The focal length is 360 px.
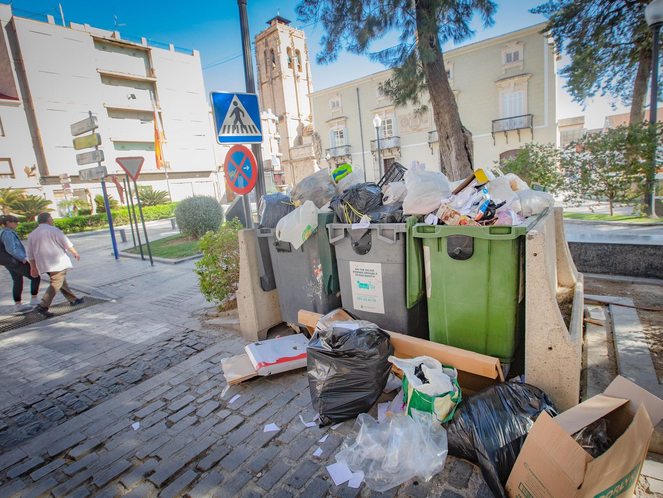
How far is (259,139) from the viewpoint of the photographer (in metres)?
4.62

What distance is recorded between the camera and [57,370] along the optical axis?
3751mm

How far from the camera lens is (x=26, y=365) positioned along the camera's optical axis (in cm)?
396

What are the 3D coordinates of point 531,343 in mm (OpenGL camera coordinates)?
(1238, -584, -2194)

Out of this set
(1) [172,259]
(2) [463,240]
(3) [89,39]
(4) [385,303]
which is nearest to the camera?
(2) [463,240]

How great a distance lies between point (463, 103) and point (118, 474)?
2933cm

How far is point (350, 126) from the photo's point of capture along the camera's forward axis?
3211 centimetres

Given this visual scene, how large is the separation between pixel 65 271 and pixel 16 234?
1.05m

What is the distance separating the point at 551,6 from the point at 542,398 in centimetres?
1502

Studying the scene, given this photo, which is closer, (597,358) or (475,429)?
(475,429)

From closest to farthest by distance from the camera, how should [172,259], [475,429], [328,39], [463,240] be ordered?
1. [475,429]
2. [463,240]
3. [328,39]
4. [172,259]

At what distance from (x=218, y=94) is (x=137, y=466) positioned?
3832 mm

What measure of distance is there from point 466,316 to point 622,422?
948 millimetres

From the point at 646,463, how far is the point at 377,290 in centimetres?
184

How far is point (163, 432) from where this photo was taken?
8.40 feet

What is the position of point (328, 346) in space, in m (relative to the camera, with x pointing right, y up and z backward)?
(-0.02, -0.67, -2.43)

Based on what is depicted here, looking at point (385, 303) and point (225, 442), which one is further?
point (385, 303)

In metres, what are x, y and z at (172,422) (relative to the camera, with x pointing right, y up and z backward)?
(-1.18, -1.29, -2.66)

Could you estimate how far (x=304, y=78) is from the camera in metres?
45.1

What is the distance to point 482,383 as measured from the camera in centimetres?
248

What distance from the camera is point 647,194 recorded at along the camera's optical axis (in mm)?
8524

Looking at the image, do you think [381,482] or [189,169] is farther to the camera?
[189,169]

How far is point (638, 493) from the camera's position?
5.71 feet
